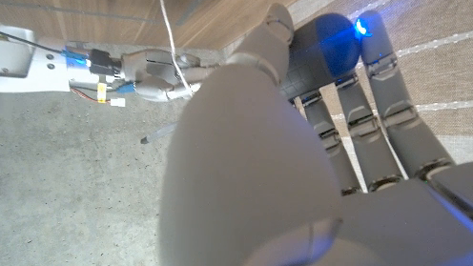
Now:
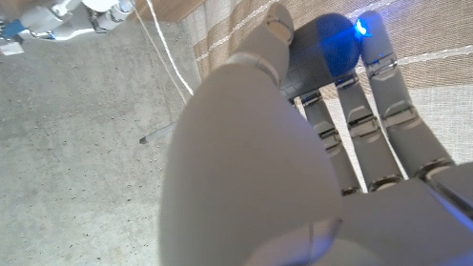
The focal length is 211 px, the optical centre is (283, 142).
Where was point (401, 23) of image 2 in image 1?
[449, 66]
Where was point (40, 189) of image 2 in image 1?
[84, 196]
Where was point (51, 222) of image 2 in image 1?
[88, 229]
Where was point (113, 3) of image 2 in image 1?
moved
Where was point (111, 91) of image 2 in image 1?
[154, 110]
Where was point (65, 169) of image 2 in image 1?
[107, 180]
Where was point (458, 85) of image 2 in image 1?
out of view
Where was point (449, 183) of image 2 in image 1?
on the gripper
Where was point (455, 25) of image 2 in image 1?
out of view
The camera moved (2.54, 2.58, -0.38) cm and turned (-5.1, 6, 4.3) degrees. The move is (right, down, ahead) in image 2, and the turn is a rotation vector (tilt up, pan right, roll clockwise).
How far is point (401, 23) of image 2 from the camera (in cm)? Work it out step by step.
Same point in image 1: (449, 66)
Lens distortion: small, but non-square pixels can throw off triangulation
Depth by eye ≈ 39.3 cm
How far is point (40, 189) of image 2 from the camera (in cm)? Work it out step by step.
Same point in image 1: (84, 196)
Lens distortion: small
Corrected for the turn = (84, 196) rotated by (5.1, -6, -4.3) degrees = (48, 198)
Disparity in y = 198 − 189 = 9 px, too small to triangulate
Depth by eye ≈ 64.2 cm
